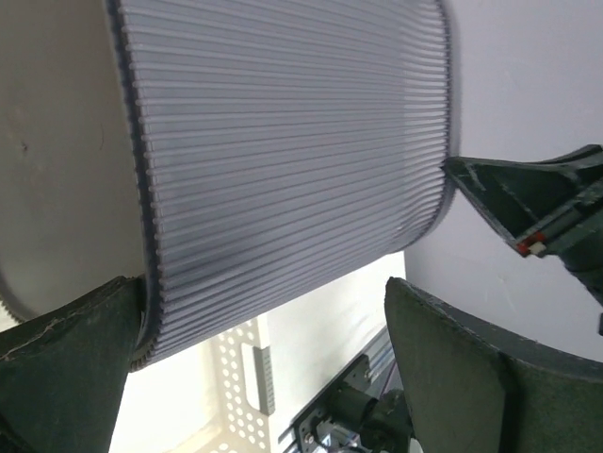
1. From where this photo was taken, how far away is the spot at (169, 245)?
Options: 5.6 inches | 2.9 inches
5.6 inches
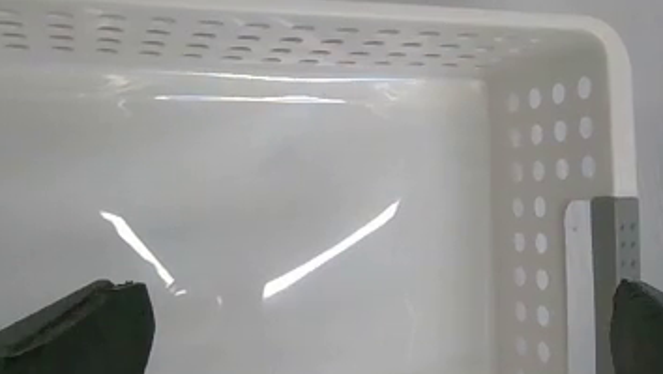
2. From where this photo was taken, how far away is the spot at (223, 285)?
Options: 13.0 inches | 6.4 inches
13.0 inches
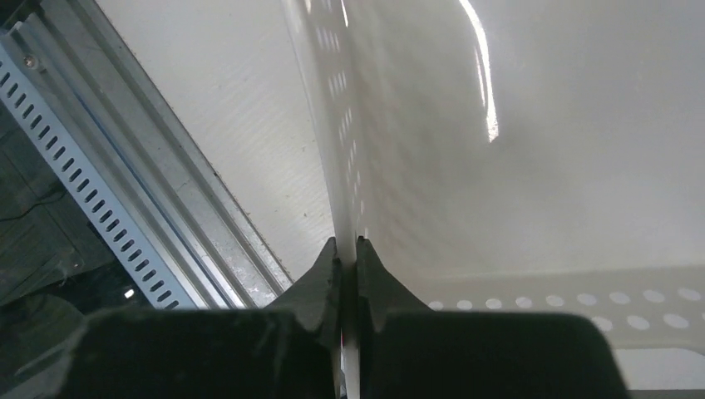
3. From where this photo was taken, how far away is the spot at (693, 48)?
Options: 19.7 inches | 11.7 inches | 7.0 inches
7.0 inches
